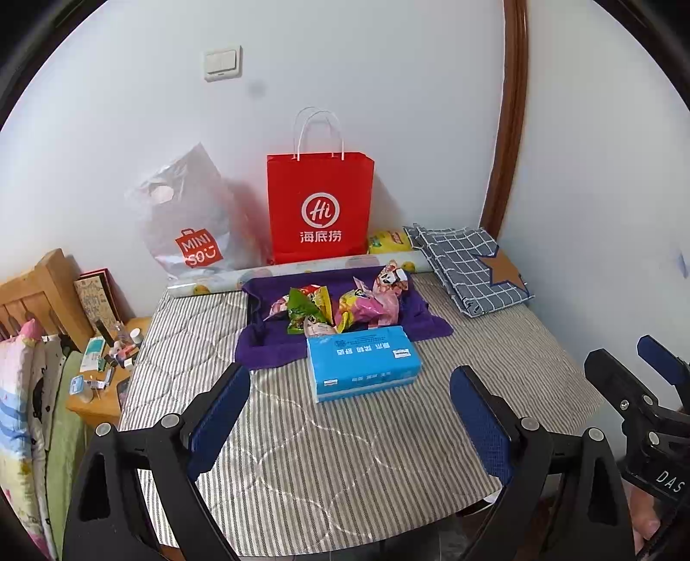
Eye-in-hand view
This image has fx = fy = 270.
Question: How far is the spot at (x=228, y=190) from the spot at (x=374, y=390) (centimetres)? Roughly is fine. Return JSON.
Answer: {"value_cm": 49}

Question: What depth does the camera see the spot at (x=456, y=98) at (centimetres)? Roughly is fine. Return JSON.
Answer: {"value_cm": 55}

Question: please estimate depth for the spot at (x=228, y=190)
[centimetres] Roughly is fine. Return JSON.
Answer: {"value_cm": 50}

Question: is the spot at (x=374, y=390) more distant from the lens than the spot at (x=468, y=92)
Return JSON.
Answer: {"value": false}

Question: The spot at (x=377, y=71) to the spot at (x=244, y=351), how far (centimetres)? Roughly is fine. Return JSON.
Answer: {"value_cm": 68}

